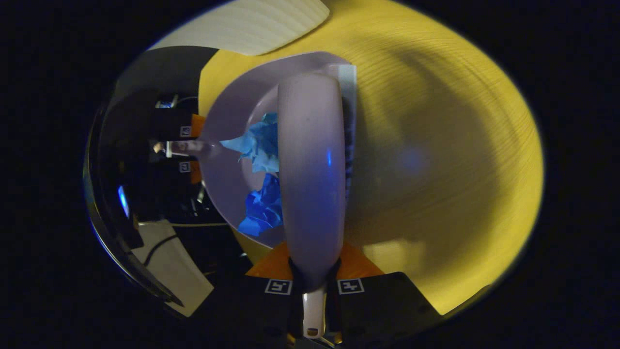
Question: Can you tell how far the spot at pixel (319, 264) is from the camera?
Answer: 9.5 centimetres

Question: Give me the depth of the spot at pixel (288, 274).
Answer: 8.6 centimetres

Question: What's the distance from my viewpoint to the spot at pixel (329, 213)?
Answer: 8.9 centimetres

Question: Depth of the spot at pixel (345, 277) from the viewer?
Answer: 7.9 centimetres

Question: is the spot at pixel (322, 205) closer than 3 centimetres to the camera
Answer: no

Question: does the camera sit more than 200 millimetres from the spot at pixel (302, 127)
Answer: no

